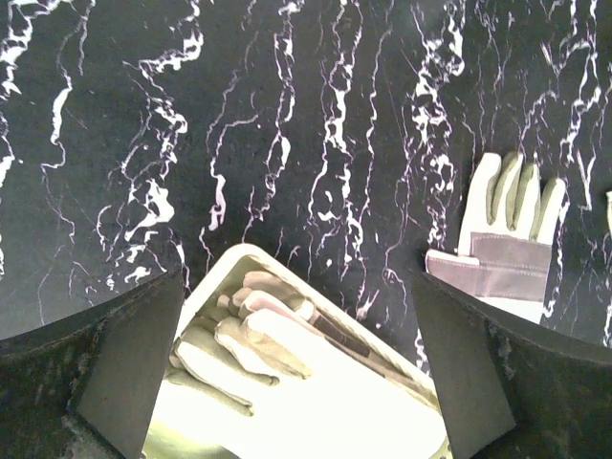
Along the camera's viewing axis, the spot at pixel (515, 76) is 45 cm out.
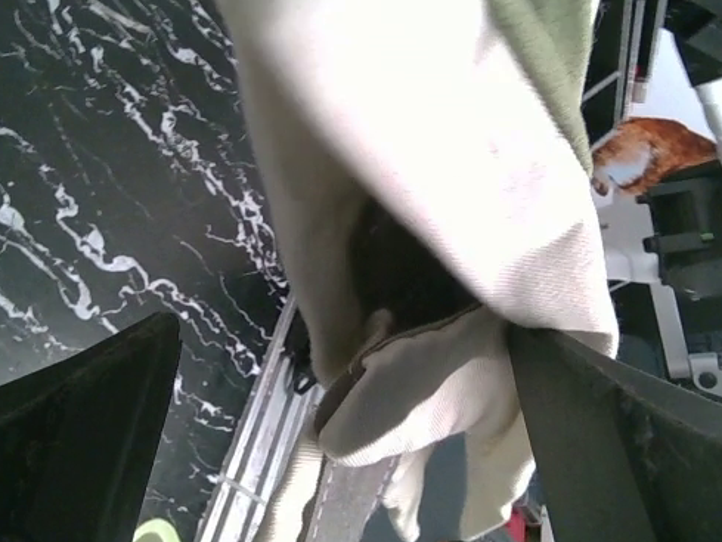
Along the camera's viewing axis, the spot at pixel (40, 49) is 40 cm out.
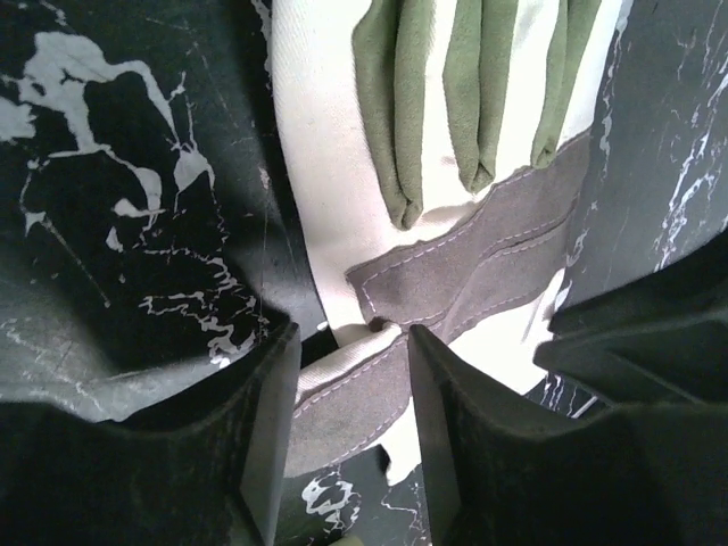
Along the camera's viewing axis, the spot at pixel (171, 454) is 5 cm out.
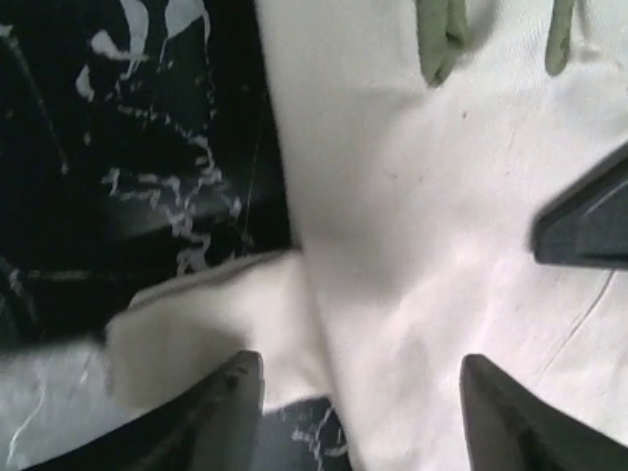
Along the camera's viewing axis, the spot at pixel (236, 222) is 15 cm out.
